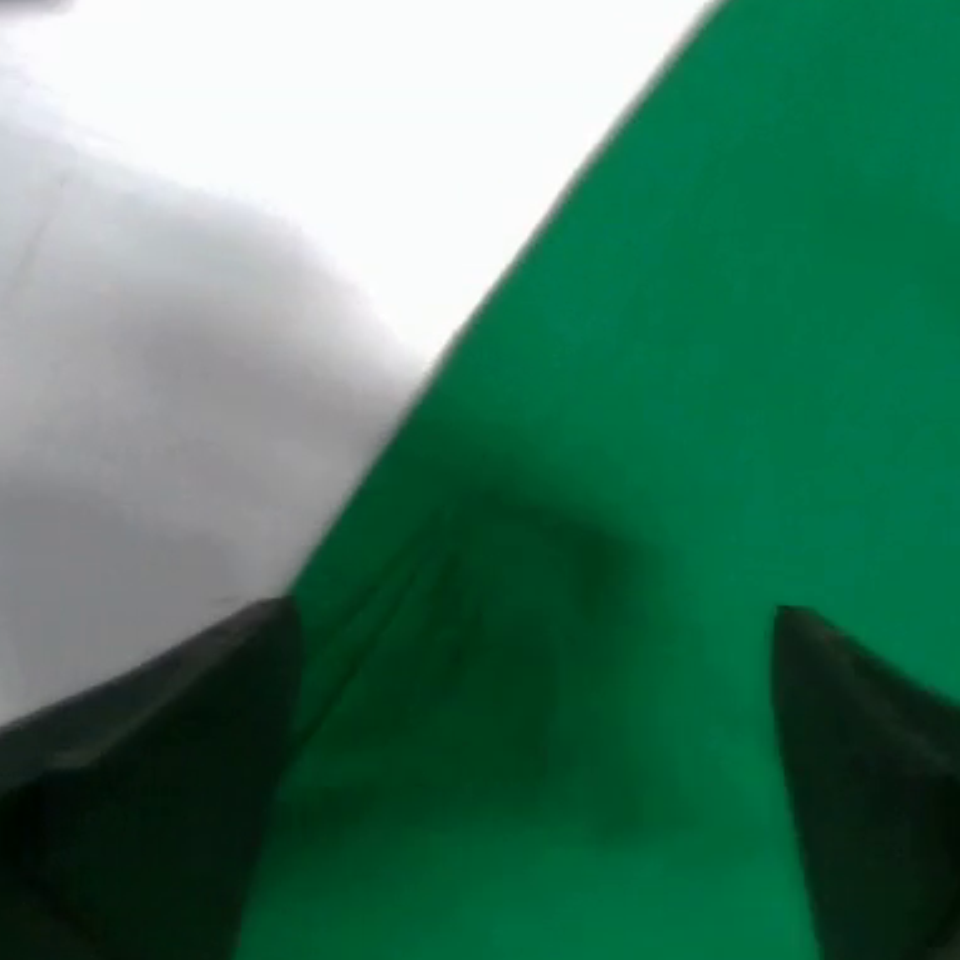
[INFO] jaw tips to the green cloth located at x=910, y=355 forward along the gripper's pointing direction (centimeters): 7.0
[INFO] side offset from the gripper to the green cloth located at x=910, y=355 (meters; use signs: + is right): +0.075
